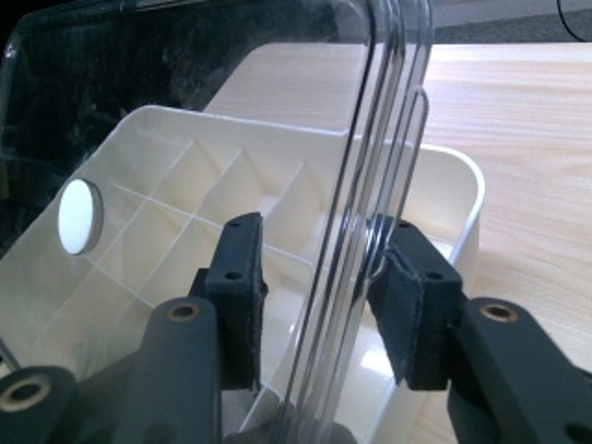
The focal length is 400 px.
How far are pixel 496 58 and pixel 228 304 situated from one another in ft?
1.060

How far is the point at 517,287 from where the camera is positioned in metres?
0.216

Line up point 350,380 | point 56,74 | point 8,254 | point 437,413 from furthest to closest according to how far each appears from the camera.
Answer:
1. point 8,254
2. point 56,74
3. point 350,380
4. point 437,413

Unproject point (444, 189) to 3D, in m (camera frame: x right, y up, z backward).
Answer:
(0.074, 0.016, -0.204)

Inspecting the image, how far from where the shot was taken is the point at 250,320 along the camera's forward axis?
74mm

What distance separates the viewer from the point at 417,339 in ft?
0.248

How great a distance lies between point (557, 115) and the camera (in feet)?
0.863

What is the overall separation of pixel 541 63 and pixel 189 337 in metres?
0.326

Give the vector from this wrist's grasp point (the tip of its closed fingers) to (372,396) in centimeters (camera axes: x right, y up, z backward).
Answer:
(3.5, -8.3, -9.7)

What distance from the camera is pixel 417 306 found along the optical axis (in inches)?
2.97

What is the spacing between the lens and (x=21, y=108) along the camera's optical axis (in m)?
0.264

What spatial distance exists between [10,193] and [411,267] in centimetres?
30.3

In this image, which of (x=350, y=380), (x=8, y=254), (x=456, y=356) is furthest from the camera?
(x=8, y=254)

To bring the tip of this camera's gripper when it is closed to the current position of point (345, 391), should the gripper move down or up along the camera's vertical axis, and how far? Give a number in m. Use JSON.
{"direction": "down", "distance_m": 0.083}

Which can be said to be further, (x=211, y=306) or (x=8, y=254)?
(x=8, y=254)

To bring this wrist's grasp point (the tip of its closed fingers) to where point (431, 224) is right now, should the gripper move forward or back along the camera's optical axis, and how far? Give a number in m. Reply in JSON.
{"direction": "forward", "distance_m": 0.123}

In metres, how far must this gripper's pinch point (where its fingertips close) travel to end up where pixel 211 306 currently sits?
0.049

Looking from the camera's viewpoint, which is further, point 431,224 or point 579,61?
point 579,61

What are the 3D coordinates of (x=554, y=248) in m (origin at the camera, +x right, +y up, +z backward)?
(0.138, -0.014, -0.220)

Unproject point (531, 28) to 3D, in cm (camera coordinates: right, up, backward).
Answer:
(69.1, 56.7, -119.7)

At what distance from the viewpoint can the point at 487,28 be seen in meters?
1.270

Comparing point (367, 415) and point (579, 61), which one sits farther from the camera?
point (579, 61)

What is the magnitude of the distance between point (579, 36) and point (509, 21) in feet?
0.693

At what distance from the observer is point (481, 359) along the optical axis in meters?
0.063

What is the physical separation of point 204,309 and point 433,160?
15.6 centimetres

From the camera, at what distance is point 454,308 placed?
0.247ft

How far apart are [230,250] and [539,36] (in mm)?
1404
